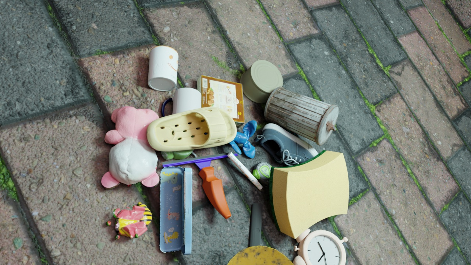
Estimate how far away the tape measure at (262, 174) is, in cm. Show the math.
Edges: (265, 162), (265, 185)
True size ≈ 7.1 cm
Size in the image = 185 − 162 = 23 px
Focal length ≈ 340 px
Depth = focal length × true size / size in the image = 340 × 7.1 / 23 = 105.0 cm
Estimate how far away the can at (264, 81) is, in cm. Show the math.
Edges: (246, 96), (276, 66)
True size ≈ 14.3 cm
Size in the image = √((276 − 246)² + (96 − 66)²) = 42 px
Depth = focal length × true size / size in the image = 340 × 14.3 / 42 = 115.8 cm
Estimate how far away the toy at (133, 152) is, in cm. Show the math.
Edges: (129, 106), (129, 185)
True size ≈ 19.8 cm
Size in the image = 185 − 106 = 79 px
Depth = focal length × true size / size in the image = 340 × 19.8 / 79 = 85.2 cm
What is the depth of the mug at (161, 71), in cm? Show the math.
Edges: (164, 45), (161, 91)
True size ≈ 13.3 cm
Size in the image = √((164 − 161)² + (91 − 45)²) = 46 px
Depth = focal length × true size / size in the image = 340 × 13.3 / 46 = 98.3 cm
